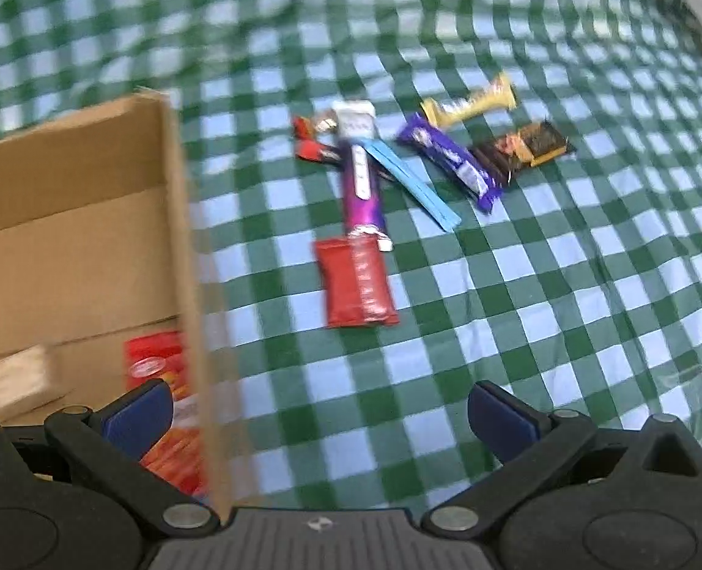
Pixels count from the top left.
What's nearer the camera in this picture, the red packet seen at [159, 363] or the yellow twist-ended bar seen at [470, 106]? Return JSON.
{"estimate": "red packet"}
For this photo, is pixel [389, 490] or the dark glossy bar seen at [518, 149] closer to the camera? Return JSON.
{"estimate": "pixel [389, 490]"}
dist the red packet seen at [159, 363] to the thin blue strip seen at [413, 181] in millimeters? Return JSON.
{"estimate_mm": 255}
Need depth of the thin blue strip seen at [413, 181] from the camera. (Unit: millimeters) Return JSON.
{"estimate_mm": 389}
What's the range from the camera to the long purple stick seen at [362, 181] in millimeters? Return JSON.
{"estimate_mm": 383}
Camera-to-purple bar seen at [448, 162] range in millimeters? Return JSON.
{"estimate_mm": 395}
